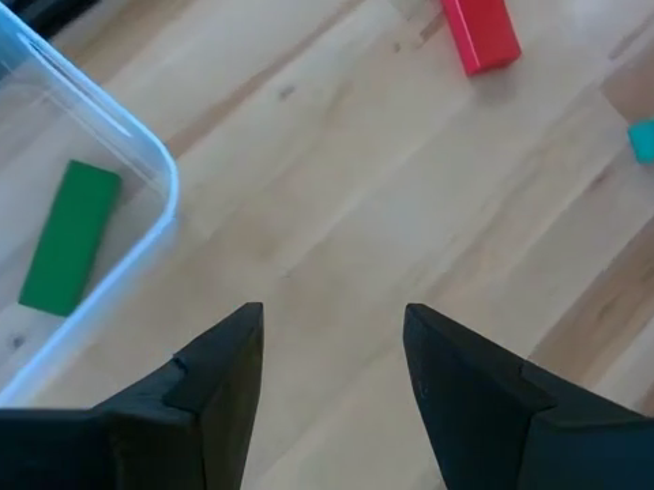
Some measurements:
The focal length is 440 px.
(1) Would moving the red cube located at <487, 42> a bit to the right, as the camera sees it, bring it sideways closer to the green block located at <85, 202>?
Solution: no
(2) Zoomed in at the bottom of this image and scrolling up, which of the green block located at <85, 202> or the red cube located at <487, 42> comes into view first?
Solution: the green block
(3) Would it be a mistake to describe the green block located at <85, 202> as being to the right of the red cube located at <487, 42> in this photo?
Solution: yes
